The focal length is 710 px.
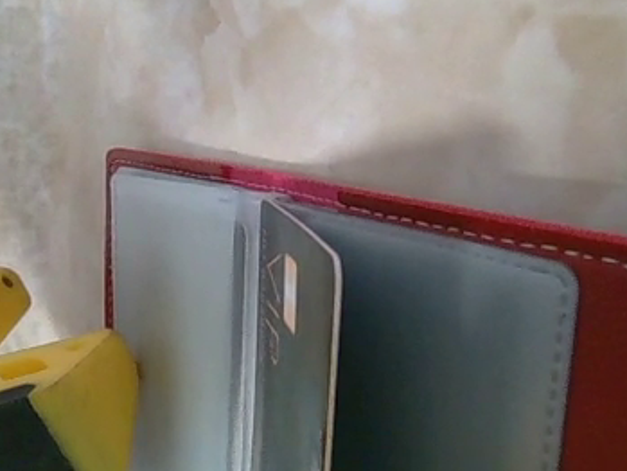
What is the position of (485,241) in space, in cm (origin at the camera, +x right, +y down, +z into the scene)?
(2.2, 0.1, 8.8)

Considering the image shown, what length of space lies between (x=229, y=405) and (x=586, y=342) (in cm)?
8.1

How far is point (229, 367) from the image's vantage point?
13.7 centimetres

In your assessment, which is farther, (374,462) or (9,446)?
(9,446)

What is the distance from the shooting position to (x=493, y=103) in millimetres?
94

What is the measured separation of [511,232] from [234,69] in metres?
0.08

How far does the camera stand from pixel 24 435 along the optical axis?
0.432 feet

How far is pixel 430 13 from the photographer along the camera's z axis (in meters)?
0.10

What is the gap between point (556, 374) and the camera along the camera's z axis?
77mm

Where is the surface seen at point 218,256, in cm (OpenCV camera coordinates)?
(-1.8, 0.4, 13.7)

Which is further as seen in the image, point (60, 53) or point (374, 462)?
point (60, 53)

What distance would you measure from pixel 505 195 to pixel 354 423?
0.04 metres

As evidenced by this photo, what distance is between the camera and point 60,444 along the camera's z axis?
0.449ft

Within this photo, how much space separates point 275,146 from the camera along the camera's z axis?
136mm

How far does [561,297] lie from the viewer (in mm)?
76

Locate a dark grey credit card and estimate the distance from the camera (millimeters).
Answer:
[299,344], 104 millimeters

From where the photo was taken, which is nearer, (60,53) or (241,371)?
(241,371)
